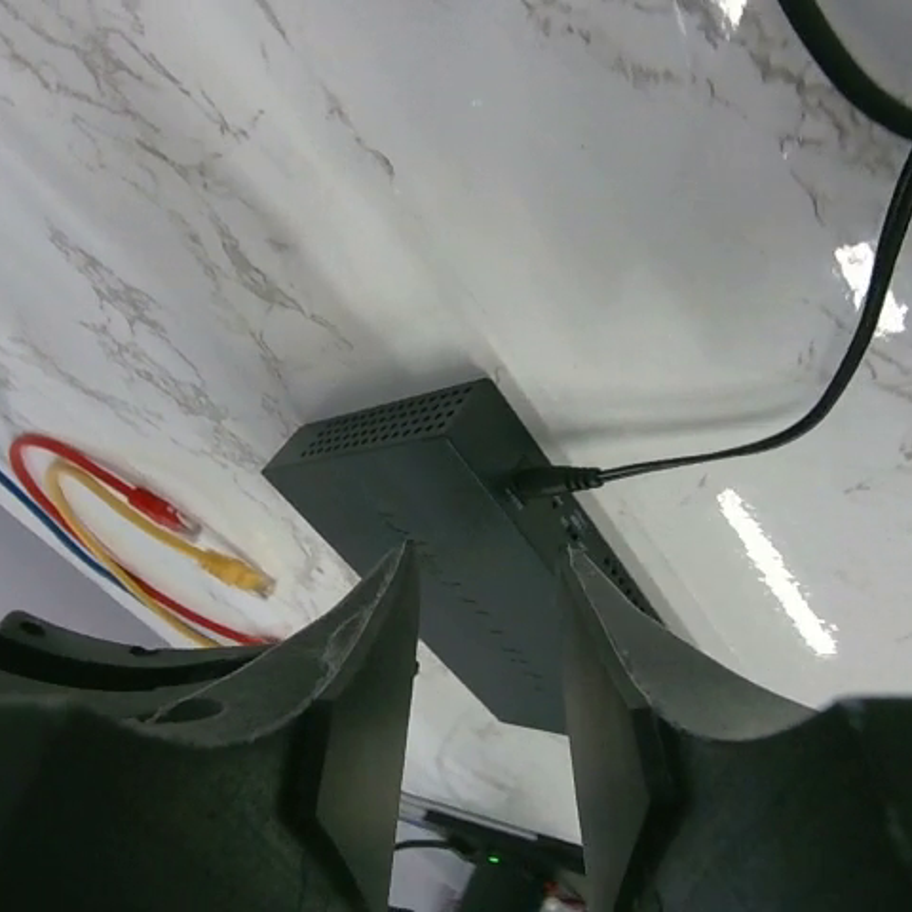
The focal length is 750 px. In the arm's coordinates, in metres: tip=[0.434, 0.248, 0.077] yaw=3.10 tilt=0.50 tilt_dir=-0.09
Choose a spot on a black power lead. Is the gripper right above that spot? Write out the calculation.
Black power lead: at (555, 479)
Going straight down, the gripper lands at: (607, 373)
Gap right in the picture ≈ -0.006 m
Gap up in the picture ≈ -0.030 m
Picture right, in the arm's axes = (cos(yaw), sin(yaw)) = (cos(3.10), sin(3.10)) = (-0.999, 0.042)
Picture up, in the arm's axes = (-sin(yaw), cos(yaw)) = (-0.042, -0.999)
Move = gap right × picture right + gap up × picture up = -0.006 × (-0.999, 0.042) + (-0.030) × (-0.042, -0.999) = (0.007, 0.030) m
Target = tip + move = (0.434, 0.248) + (0.007, 0.030) = (0.441, 0.278) m
Length of the move = √(0.007² + 0.030²) = 0.031 m
Lined up (within 0.02 m)? 0.031 ≥ 0.02, so no
